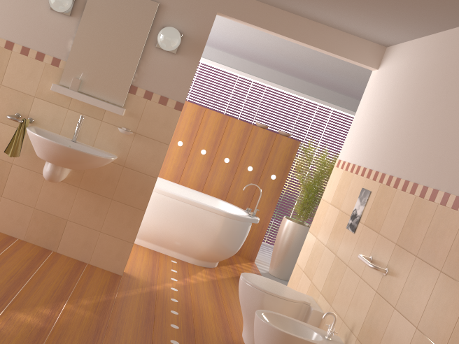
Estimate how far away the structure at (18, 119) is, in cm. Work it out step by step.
Edge pixels: (9, 115), (32, 123)
True size ≈ 17.5 cm
Apparent size = √((32 - 9)² + (123 - 115)²) = 24 px
Focal length ≈ 620 px
Depth = focal length · true size / apparent size = 620 · 17.5 / 24 = 452.1 cm
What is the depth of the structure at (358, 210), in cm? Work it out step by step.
Edge pixels: (366, 189), (350, 230)
True size ≈ 27.5 cm
Apparent size = √((366 - 350)² + (230 - 189)²) = 44 px
Depth = focal length · true size / apparent size = 620 · 27.5 / 44 = 387.5 cm
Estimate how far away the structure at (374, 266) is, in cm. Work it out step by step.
Edge pixels: (359, 254), (386, 274)
True size ≈ 17.9 cm
Apparent size = √((386 - 359)² + (274 - 254)²) = 34 px
Depth = focal length · true size / apparent size = 620 · 17.9 / 34 = 326.4 cm
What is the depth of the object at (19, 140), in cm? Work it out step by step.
Edge pixels: (30, 119), (9, 157)
True size ≈ 31.1 cm
Apparent size = √((30 - 9)² + (157 - 119)²) = 43 px
Depth = focal length · true size / apparent size = 620 · 31.1 / 43 = 448.4 cm
